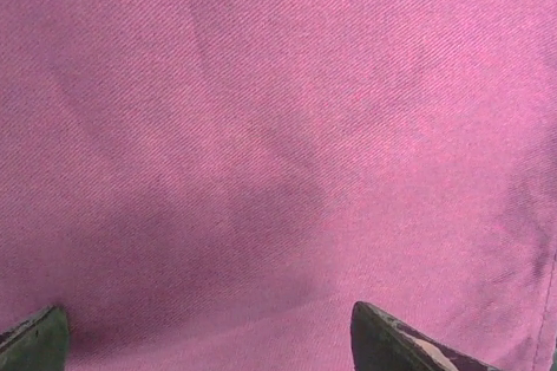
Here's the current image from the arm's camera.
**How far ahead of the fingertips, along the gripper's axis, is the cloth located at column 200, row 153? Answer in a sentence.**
To be level with the cloth located at column 200, row 153, the gripper must still advance 0.019m.

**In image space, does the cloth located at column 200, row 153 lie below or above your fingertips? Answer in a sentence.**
The cloth located at column 200, row 153 appears above the fingertips in the photo.

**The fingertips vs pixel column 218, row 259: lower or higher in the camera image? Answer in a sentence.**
In the camera image, the fingertips appear lower than pixel column 218, row 259.

